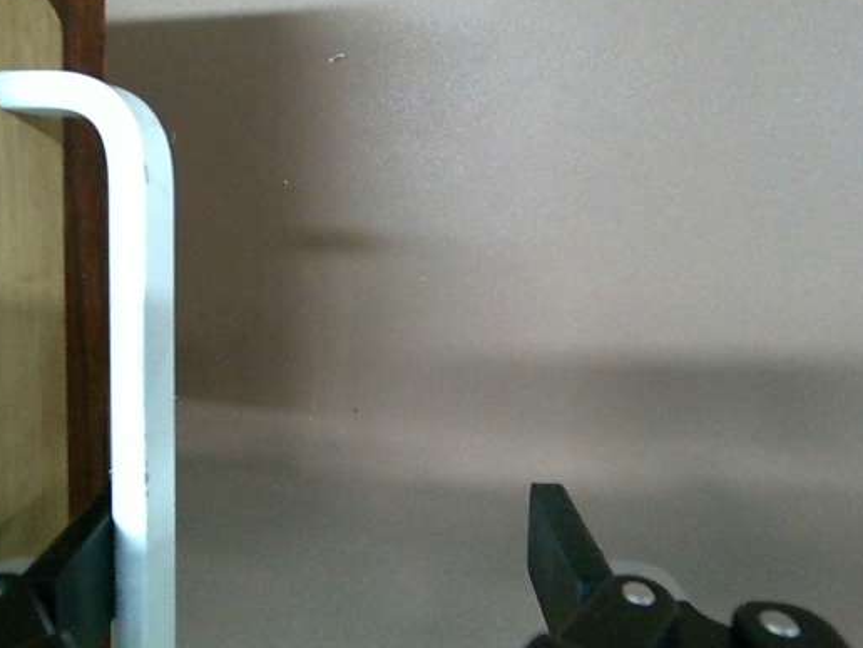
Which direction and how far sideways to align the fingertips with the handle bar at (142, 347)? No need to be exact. 3 cm to the left
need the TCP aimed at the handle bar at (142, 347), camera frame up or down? up
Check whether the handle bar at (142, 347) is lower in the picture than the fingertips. no
